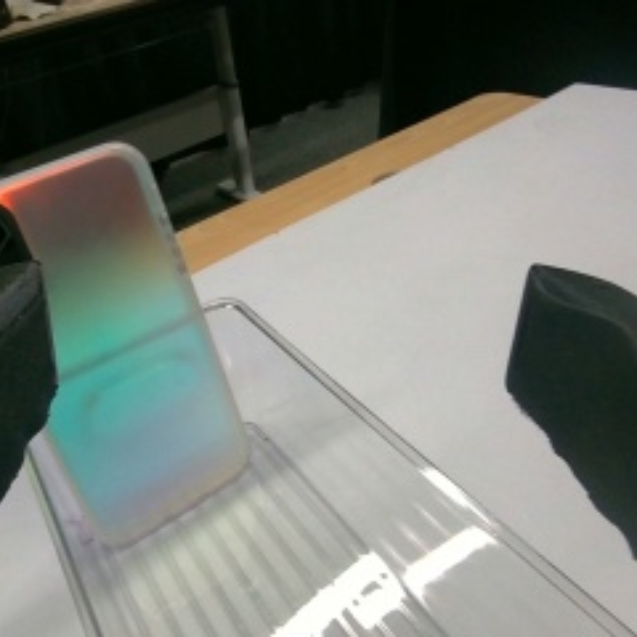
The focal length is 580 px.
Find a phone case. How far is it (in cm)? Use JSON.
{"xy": [126, 351], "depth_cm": 22.1}
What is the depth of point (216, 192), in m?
2.06
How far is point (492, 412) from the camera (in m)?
0.27
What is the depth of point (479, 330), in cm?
31.6
